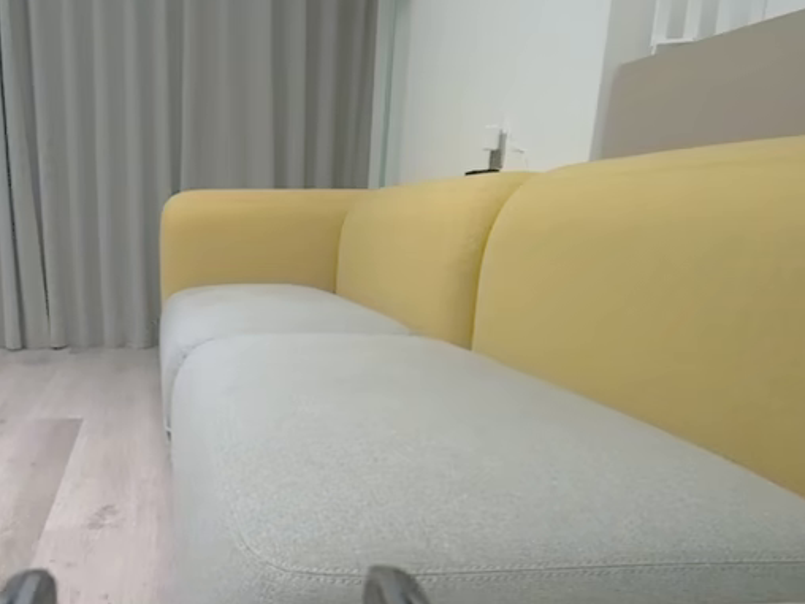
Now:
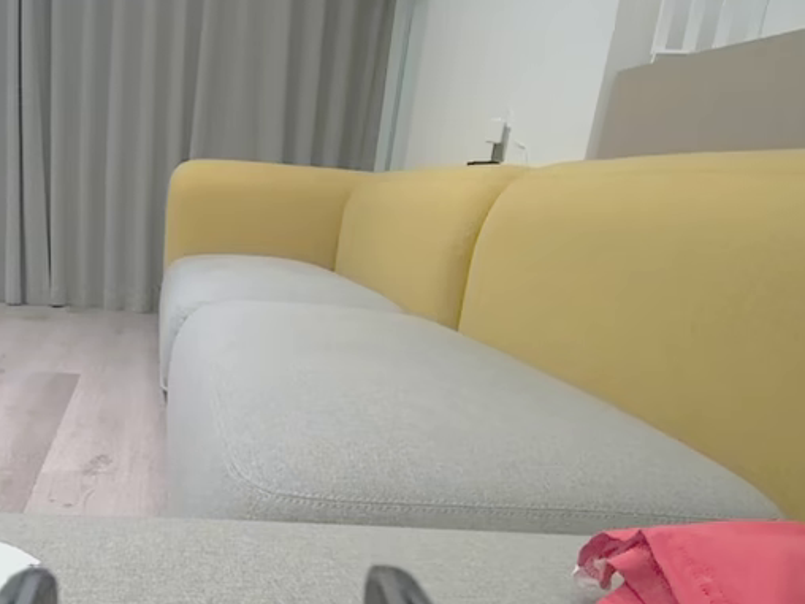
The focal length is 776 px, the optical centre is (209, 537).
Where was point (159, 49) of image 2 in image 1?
[141, 84]
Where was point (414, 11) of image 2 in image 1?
[396, 24]
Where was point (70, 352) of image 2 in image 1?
[72, 396]
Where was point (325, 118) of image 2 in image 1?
[315, 137]
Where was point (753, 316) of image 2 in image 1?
out of view
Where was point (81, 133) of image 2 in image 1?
[70, 174]
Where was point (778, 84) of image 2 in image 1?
[797, 65]
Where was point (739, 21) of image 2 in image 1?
[741, 3]
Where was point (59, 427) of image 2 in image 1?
[62, 477]
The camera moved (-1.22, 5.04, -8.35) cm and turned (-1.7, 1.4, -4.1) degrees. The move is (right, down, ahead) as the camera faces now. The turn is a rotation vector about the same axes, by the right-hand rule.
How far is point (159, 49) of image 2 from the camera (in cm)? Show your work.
Match in image 1: (141, 84)
Lens distortion: small
Without the rotation = (141, 84) rotated by (1.7, -1.4, 4.1) degrees = (155, 47)
Parallax in x = 155 - 159 = -4 px, too small to triangulate
Estimated depth ≈ 331.4 cm
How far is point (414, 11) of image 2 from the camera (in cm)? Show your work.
Match in image 1: (396, 24)
Lens distortion: too large to triangulate
Estimated depth ≈ 301.8 cm
